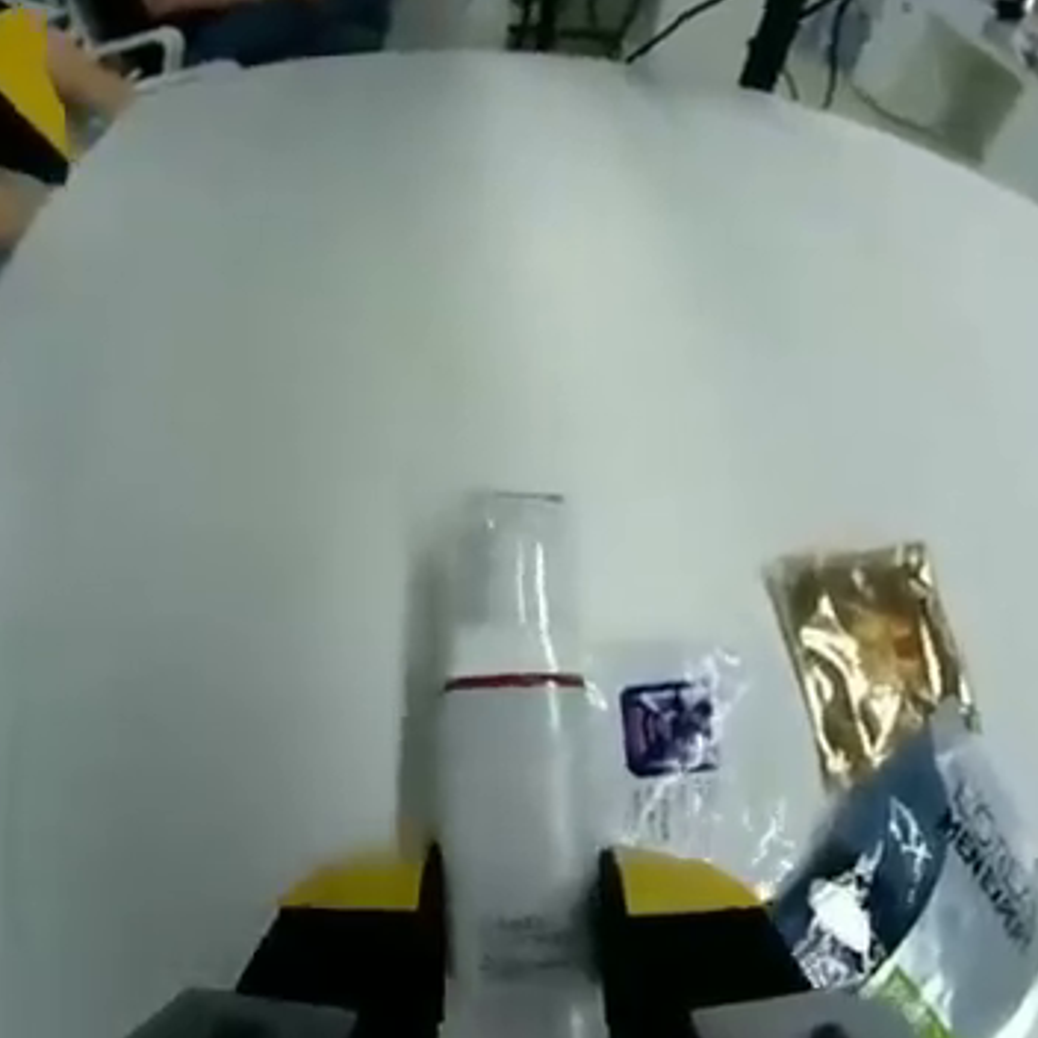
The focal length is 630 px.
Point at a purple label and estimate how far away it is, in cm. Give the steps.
Position in the image: (664, 715)
Opposite edges: (664, 682), (673, 773)
Apparent span = sqrt((673 - 664)**2 + (773 - 682)**2) = 91 px
True span ~ 2.2 cm
Depth = focal length * true span / apparent span = 630 * 2.2 / 91 = 15.2 cm
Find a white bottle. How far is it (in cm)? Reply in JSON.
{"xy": [520, 827], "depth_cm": 10.5}
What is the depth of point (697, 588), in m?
0.159
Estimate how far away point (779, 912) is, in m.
0.124
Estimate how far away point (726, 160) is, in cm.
26.2
